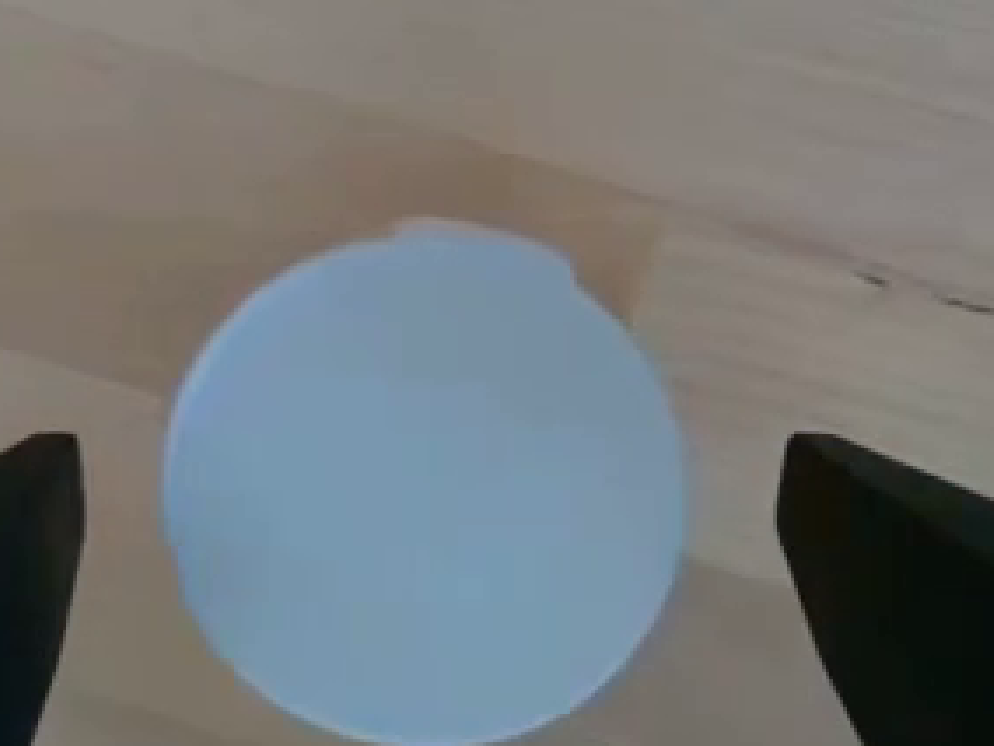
A grasp on the white cap requires a jaw opening of about 4 cm.
The camera sees the white cap at a depth of 10 cm.
